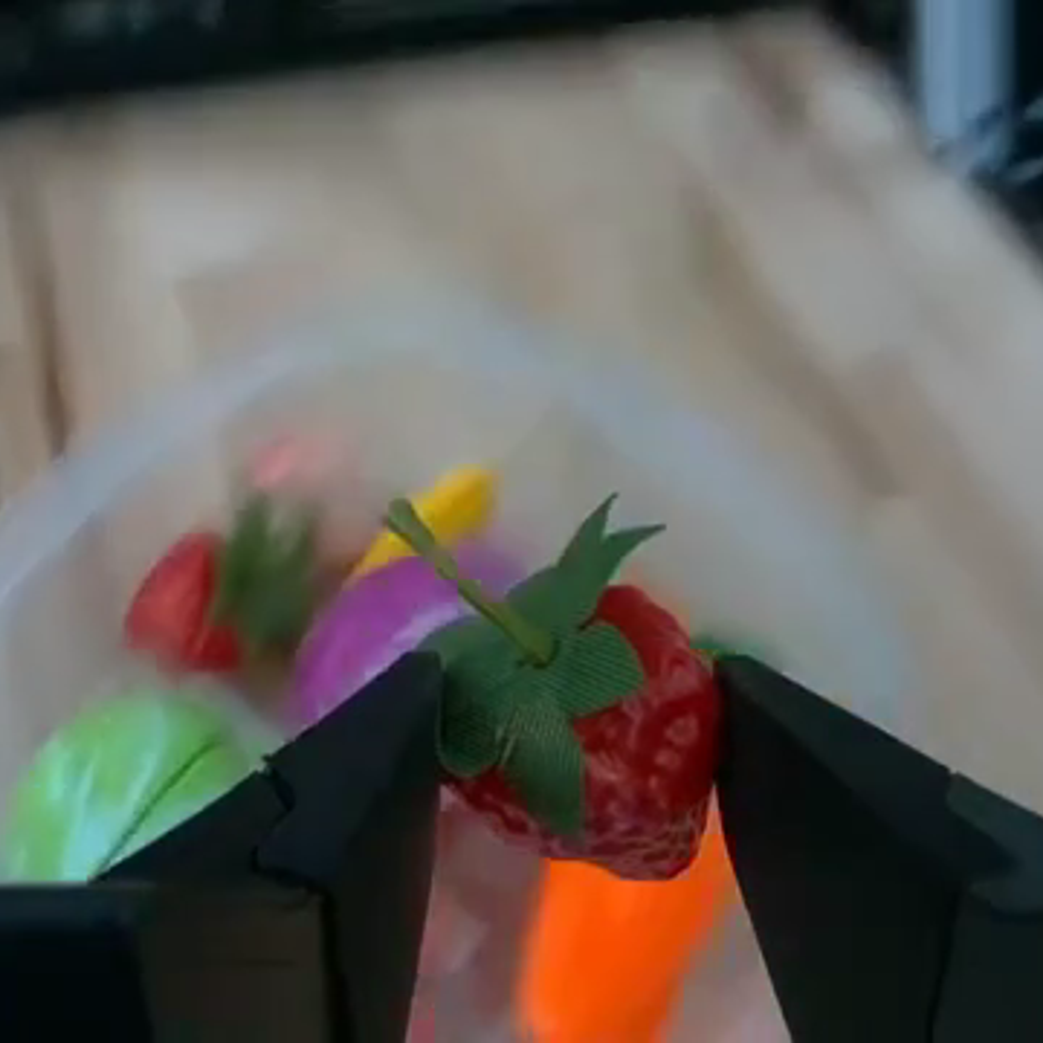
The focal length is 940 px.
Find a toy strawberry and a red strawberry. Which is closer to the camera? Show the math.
Toy strawberry: pixel (580, 693), depth ≈ 9.7 cm
Red strawberry: pixel (227, 595), depth ≈ 21.1 cm
Compare the depths: 9.7 < 21.1
Answer: toy strawberry
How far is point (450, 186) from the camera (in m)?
0.382
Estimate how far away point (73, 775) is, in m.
0.171
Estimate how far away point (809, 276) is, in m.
0.378
